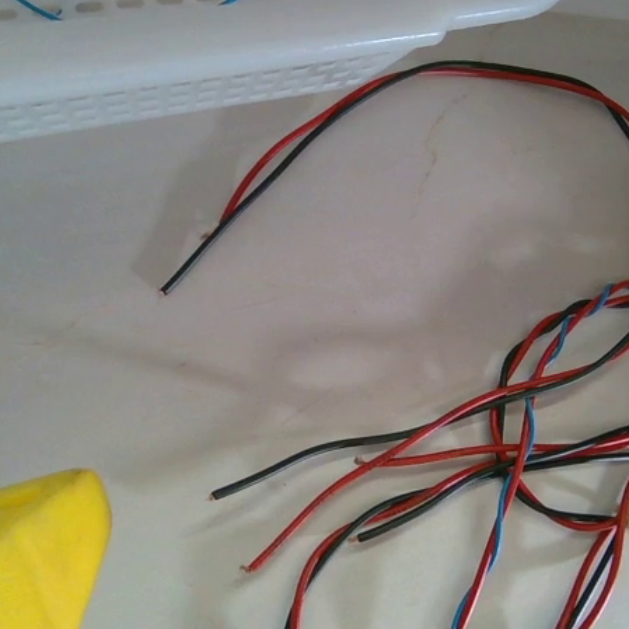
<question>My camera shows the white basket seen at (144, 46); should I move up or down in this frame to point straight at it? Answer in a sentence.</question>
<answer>The answer is up.</answer>
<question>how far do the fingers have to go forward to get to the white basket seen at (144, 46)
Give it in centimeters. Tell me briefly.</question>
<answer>The white basket seen at (144, 46): 6.3 centimeters.</answer>
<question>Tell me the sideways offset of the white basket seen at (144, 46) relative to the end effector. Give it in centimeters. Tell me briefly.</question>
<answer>About 4.9 centimeters left.</answer>
